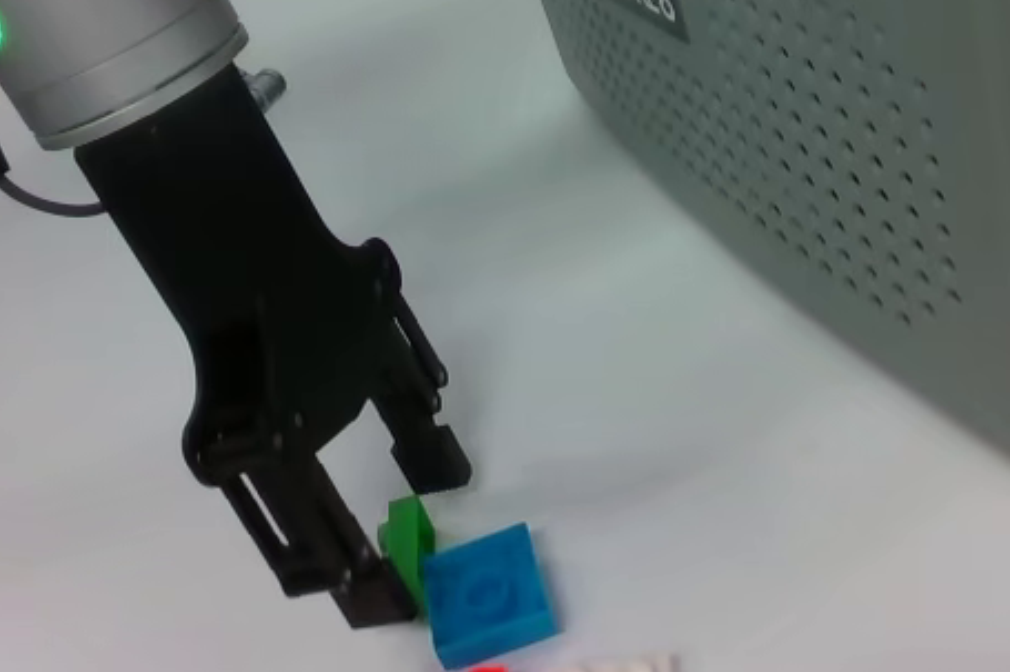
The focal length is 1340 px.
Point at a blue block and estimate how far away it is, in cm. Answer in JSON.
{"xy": [487, 597], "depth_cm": 35.9}
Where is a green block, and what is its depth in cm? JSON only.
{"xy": [407, 533], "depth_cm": 38.0}
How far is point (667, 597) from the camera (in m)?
0.35
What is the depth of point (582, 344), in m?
0.44
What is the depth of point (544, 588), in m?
0.37
